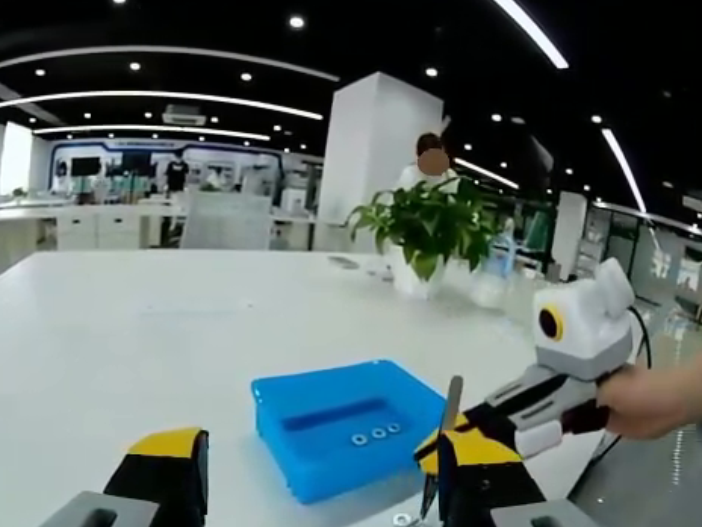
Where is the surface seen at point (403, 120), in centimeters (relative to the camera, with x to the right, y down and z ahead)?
(57.3, -151.6, 312.4)

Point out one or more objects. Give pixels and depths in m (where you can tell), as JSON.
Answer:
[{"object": "loose washer", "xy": [403, 518], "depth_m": 0.191}, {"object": "blue container", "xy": [339, 470], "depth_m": 0.197}, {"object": "tweezers", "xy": [453, 403]}, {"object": "potted plant", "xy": [430, 227], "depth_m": 0.706}]

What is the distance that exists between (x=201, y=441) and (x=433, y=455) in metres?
0.16

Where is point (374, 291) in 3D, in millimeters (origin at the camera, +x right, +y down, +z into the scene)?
(63, 74, 842)

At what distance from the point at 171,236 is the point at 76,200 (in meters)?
2.30

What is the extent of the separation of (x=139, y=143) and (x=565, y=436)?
5.78 metres

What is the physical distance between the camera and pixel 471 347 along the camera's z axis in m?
0.56

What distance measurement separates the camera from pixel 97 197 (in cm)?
372.8

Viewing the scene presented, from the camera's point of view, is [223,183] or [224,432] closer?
[224,432]

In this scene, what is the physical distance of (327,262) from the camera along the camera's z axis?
1.11 metres

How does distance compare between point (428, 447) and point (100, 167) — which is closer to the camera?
point (428, 447)

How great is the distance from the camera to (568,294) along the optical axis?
186mm

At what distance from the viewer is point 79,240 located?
6.024 feet

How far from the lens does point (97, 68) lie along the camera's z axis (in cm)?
256.2

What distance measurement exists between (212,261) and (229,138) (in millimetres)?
4564

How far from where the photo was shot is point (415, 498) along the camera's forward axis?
8.43 inches

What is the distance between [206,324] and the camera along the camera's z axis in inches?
19.15

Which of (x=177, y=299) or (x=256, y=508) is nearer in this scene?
(x=256, y=508)
